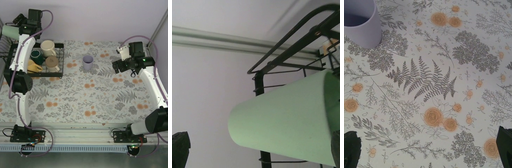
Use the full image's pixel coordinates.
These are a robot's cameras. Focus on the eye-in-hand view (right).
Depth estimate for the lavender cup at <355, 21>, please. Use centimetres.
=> Around 31.4 cm.
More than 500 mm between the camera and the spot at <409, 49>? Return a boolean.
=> False
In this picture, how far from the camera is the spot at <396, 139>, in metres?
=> I'd estimate 0.308 m.
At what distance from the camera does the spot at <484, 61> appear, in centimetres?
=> 36.5 cm, roughly.
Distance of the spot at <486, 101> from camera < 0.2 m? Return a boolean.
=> False
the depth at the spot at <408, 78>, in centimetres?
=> Depth: 33.7 cm.
